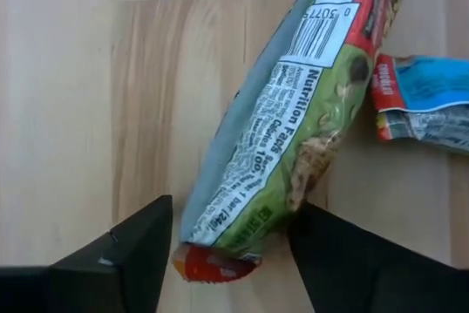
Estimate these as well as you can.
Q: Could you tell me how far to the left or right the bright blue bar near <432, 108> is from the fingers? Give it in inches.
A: 2 in right
